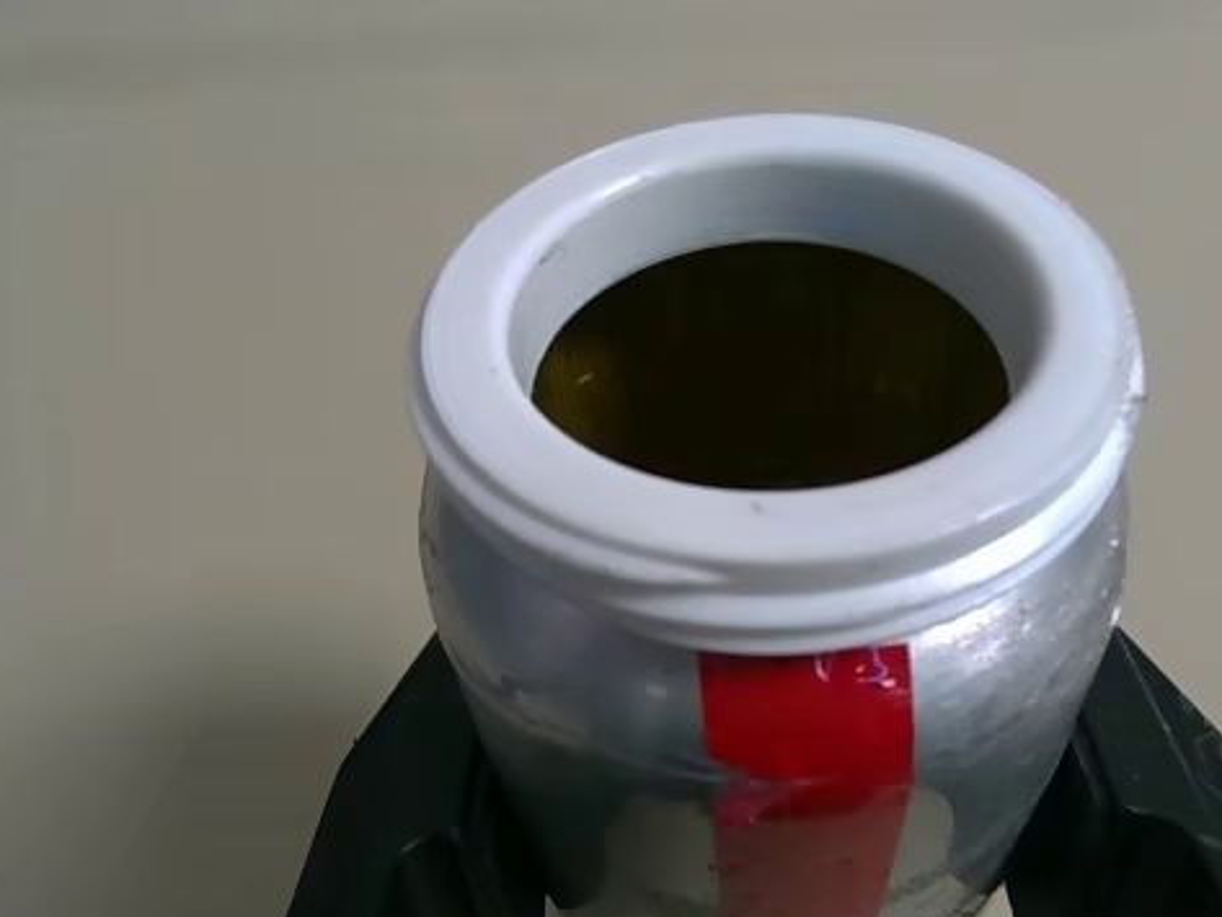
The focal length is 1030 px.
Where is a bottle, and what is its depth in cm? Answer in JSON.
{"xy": [778, 690], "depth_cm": 6.4}
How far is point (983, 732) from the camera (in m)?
0.069
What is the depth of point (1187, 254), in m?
0.276
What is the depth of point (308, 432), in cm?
23.3
